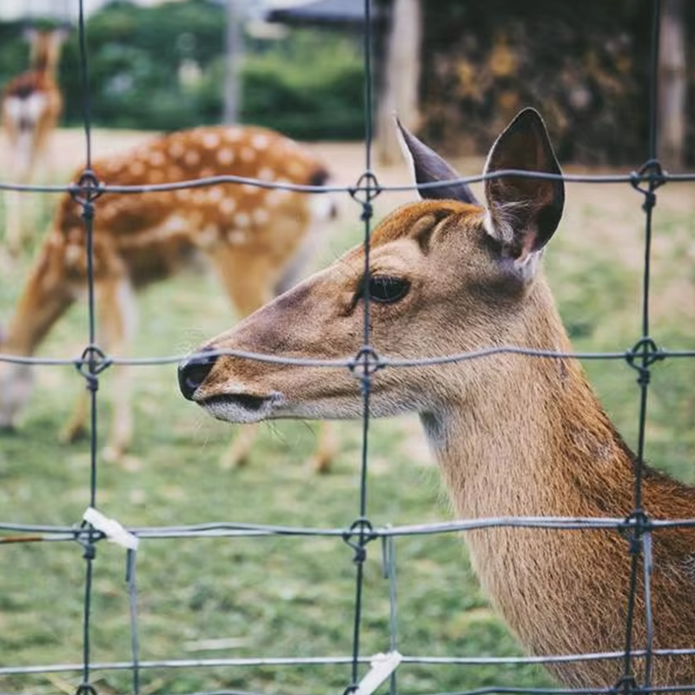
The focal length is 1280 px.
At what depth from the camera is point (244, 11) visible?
26.6 m

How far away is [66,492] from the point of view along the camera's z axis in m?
5.64

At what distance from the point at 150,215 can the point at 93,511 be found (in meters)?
4.30

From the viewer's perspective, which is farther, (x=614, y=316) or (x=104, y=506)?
(x=614, y=316)

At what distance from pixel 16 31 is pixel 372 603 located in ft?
75.6

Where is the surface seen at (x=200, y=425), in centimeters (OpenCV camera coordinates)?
(-32, 17, 278)

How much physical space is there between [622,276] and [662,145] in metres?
5.07

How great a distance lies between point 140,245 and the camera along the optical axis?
6.55m

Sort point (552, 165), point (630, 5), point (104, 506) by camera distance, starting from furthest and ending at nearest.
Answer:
point (630, 5)
point (104, 506)
point (552, 165)

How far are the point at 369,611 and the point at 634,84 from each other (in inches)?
453

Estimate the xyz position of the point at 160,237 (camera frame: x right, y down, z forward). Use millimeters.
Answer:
(-953, -559, 6539)

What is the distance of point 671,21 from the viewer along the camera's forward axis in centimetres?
1373

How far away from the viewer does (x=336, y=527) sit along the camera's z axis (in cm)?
519

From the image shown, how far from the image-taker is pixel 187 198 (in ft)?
21.2

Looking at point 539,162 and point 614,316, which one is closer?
point 539,162

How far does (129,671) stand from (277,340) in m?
1.68

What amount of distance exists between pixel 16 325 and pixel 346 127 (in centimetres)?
1615

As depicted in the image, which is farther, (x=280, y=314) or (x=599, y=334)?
(x=599, y=334)

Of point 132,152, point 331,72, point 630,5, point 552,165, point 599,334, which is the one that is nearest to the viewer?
point 552,165

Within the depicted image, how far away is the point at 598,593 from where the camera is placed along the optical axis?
2.48m

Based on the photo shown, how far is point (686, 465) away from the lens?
5.68 m

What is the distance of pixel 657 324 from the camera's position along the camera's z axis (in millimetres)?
8133

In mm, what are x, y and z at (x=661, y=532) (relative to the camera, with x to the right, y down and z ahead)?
(623, 368, 2549)
